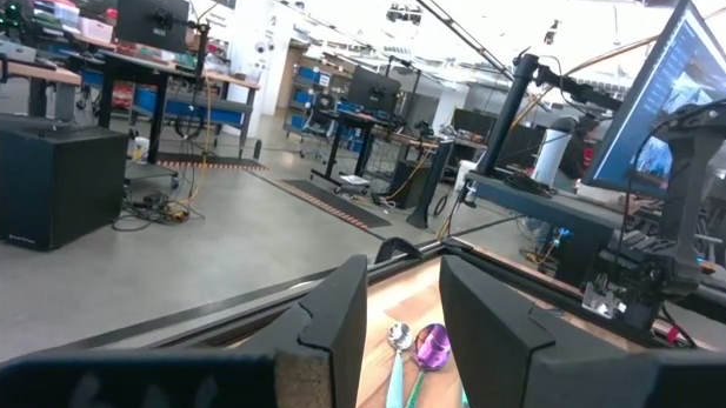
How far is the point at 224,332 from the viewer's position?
375 millimetres

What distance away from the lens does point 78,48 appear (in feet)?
8.37

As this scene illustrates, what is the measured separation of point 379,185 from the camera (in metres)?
5.18

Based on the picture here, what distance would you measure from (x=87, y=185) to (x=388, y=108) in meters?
3.31

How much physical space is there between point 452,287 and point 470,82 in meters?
6.16

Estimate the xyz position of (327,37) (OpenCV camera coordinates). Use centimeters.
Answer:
(-56.9, -269.7, 615.5)

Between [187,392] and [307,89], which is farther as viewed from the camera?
[307,89]

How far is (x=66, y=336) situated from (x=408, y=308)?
63.97 inches

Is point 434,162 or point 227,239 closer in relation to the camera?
point 227,239

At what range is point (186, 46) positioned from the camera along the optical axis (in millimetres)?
3214

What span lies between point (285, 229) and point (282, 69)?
387.4cm

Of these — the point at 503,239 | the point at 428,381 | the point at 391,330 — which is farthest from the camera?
the point at 503,239

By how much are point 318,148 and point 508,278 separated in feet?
18.78

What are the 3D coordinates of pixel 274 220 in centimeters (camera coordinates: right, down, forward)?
(-77.9, 14.6, 339.0)

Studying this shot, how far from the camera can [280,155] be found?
6.03 metres

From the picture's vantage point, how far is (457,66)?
5.83m

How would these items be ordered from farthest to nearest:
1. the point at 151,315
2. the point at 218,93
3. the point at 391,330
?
the point at 218,93
the point at 151,315
the point at 391,330

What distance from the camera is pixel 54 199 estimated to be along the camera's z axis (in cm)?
197.5

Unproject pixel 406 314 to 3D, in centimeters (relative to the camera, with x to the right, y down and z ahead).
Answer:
(6.0, 15.3, 52.7)

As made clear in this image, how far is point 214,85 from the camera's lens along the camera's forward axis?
16.475ft

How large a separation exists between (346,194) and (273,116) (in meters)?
2.32

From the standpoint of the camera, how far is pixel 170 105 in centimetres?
386.8

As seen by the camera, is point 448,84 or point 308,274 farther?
point 448,84
